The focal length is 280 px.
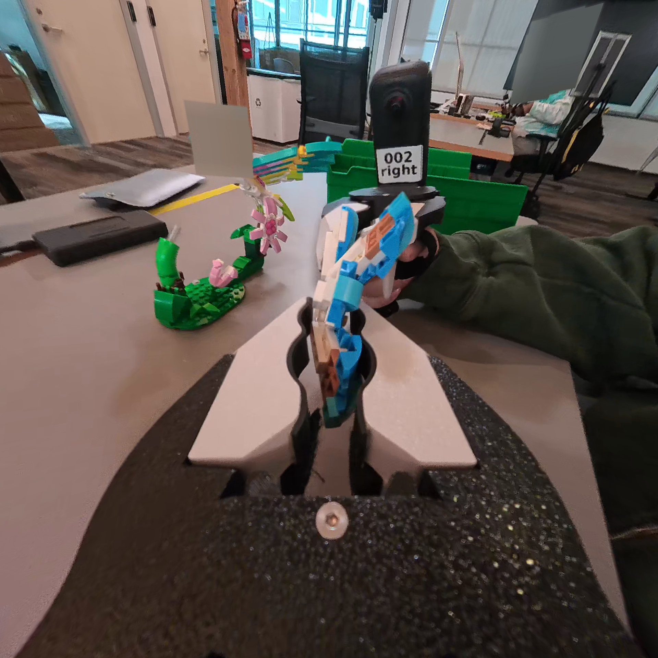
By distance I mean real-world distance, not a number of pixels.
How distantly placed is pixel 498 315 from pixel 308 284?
20.9cm

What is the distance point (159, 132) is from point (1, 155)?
1701 millimetres

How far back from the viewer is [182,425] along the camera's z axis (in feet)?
0.232

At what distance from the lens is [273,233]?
1.058 feet

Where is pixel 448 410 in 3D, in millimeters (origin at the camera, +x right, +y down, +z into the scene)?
(33, 22, 75)

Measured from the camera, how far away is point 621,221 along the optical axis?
9.433 feet

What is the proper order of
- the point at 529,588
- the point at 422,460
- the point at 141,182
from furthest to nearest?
the point at 141,182
the point at 422,460
the point at 529,588

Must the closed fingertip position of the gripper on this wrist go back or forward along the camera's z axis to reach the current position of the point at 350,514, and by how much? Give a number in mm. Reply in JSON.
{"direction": "back", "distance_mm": 101}

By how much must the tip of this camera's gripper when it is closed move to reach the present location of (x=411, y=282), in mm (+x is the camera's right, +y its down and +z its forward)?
(85, -33, 134)

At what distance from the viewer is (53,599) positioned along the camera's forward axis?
12.8 cm

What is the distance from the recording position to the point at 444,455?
0.065 meters

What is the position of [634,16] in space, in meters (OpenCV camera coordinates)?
(3.588, -3.668, 3.242)

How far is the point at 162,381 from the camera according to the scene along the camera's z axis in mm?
218

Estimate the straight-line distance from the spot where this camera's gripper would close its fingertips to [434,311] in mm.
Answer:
211

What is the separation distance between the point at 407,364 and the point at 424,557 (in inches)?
2.11

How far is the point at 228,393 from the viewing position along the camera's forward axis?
80mm

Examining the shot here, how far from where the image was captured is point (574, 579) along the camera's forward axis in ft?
0.152

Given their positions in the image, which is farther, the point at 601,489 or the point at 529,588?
the point at 601,489

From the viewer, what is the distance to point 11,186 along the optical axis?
1.351 metres

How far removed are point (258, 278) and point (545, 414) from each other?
31.7cm

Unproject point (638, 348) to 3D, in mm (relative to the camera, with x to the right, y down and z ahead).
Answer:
(284, 18, 253)

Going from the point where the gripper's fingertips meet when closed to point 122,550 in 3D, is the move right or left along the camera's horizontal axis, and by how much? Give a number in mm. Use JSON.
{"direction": "left", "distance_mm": 37}

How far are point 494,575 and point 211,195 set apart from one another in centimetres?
60.9

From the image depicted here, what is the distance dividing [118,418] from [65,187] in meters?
3.006

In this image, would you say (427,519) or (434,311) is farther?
(434,311)

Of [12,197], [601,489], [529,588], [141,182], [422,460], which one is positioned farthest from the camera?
[12,197]
